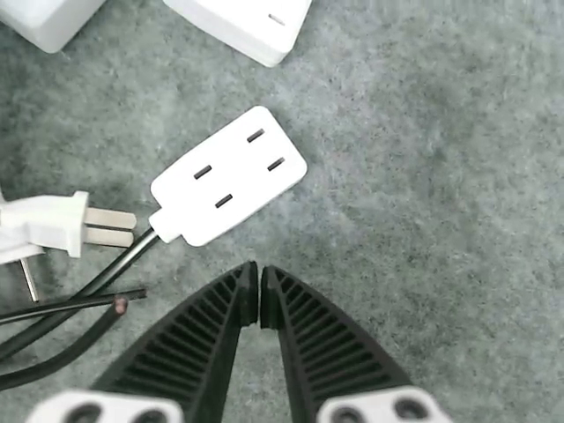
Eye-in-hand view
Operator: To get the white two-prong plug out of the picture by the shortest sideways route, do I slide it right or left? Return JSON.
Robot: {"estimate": "left"}
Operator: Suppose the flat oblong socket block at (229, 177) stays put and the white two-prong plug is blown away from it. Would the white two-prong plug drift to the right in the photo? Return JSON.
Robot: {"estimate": "no"}
